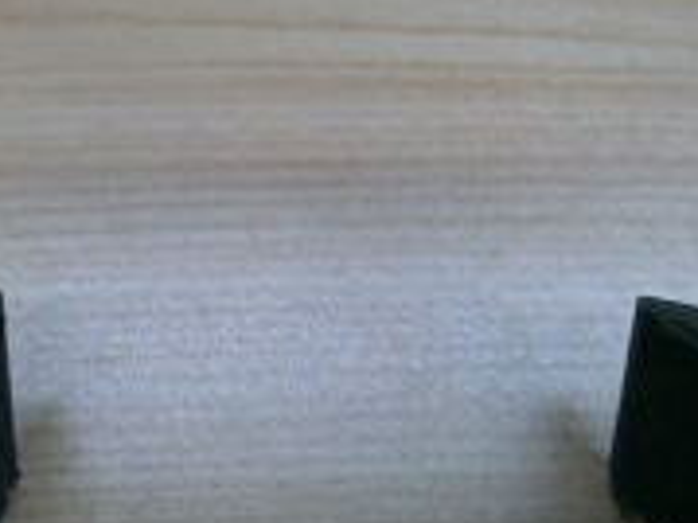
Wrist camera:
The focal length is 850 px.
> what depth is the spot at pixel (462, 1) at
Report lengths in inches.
Its depth is about 5.4 inches.
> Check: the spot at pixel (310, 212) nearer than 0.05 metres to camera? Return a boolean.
false
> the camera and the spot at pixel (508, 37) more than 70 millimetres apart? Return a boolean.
true
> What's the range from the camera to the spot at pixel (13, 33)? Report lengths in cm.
Close to 12.8 centimetres.
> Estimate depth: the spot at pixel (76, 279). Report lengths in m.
0.110 metres.
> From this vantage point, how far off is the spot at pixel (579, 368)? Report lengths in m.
Looks like 0.112 metres.
